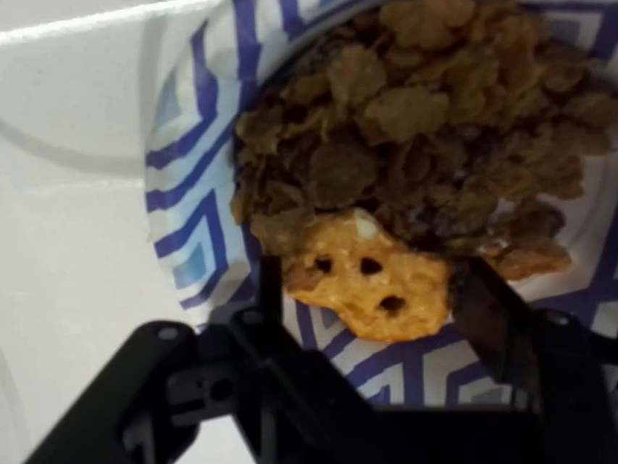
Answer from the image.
The cereal flakes located at (412, 133) have a depth from the camera of 13.8cm.
From point (479, 188) to the pretzel crisp located at (382, 296) it is 4.4cm.
The range from the camera to the pretzel crisp located at (382, 296) is 16.9cm.
Point (377, 225) lies at roughly 15.7cm from the camera.
Along the camera's viewing axis, point (538, 106) is 13.6cm out.
Point (274, 417) has a depth from the camera of 9.9cm.
Between point (398, 246) and point (581, 135), the more distant from the lens is point (398, 246).
The photo places point (479, 188) at a depth of 15.0cm.
